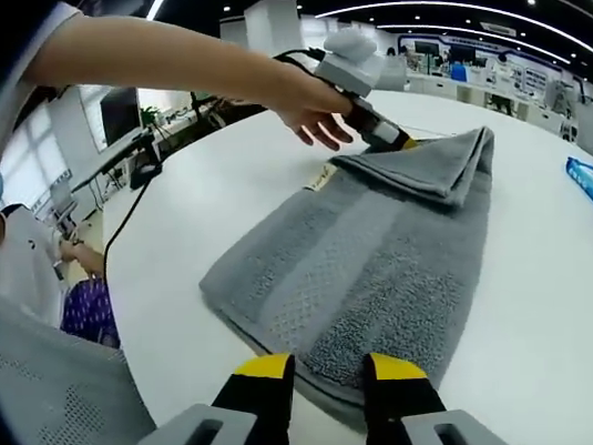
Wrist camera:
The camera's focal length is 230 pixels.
What's nearer the camera in this picture, pixel <418, 60> or pixel <417, 118>?

pixel <417, 118>

how far away is pixel <417, 118> from pixel <411, 312>
(in centimetres)

53.9

From where this photo was taken, how far away is pixel <411, 312>? (in centimetres)

11.4

